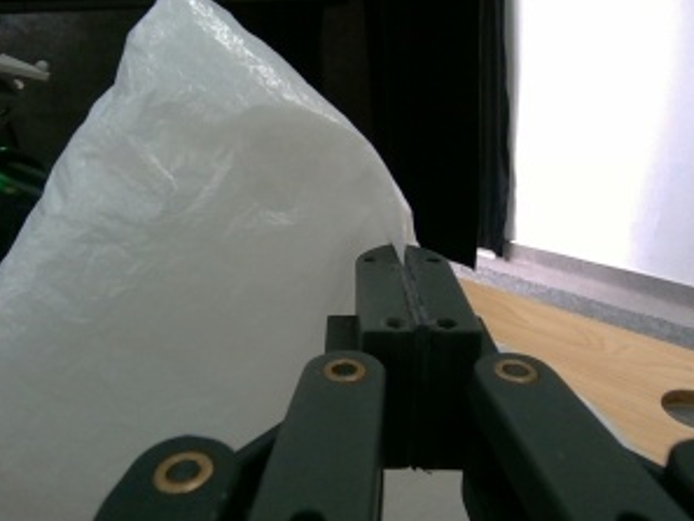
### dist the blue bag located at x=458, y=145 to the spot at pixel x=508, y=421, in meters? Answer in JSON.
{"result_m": null}

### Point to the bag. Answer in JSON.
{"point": [176, 269]}

